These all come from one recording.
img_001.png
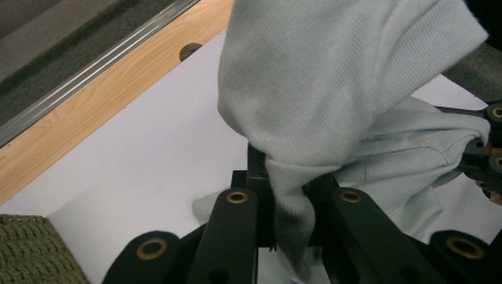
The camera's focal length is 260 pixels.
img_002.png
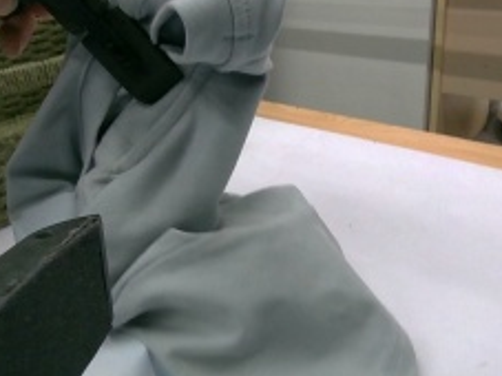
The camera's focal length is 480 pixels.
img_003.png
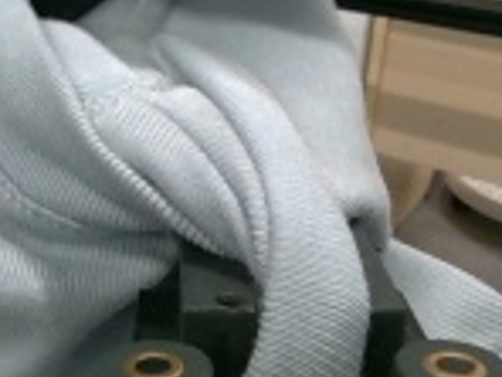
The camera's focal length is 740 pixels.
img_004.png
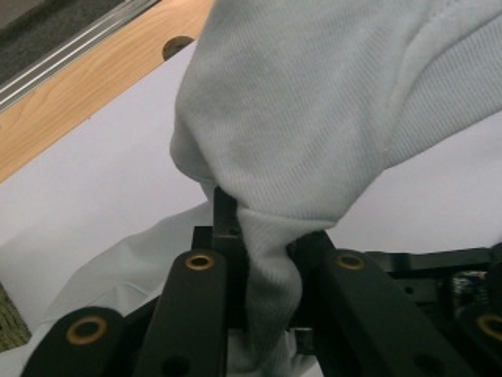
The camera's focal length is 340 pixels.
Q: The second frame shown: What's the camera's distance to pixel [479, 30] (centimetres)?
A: 132.7
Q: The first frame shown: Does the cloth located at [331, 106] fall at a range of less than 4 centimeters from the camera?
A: no
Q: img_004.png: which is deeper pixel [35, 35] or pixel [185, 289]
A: pixel [35, 35]
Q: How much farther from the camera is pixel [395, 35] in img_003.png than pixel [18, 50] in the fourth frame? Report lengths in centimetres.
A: 34.5
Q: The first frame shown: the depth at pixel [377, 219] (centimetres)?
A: 6.4
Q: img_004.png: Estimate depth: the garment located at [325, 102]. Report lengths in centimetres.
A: 8.1
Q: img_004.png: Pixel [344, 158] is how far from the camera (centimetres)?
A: 8.3
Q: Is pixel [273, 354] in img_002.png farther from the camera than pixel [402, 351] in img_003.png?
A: yes
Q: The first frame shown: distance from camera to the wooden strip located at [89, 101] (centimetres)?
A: 43.0
